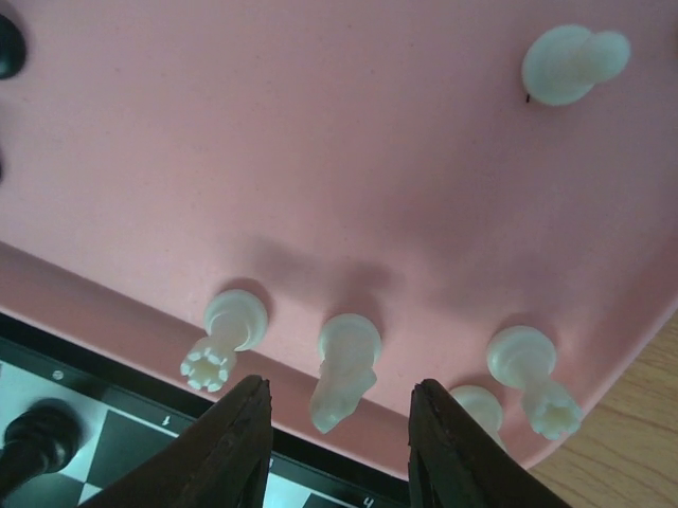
**Question:** How far is the white pawn at (570, 58) from my fingertips, in cm? Leave out the unit.
**Answer:** 8.4

**Question:** How far forward is the pink tray at (328, 158), measured from the fingertips along where the gripper points, in cm? Leave out the unit.
**Answer:** 3.1

**Question:** Are the gripper and the pink tray at (328, 158) aligned to within 2cm? Yes or no?
**Answer:** no

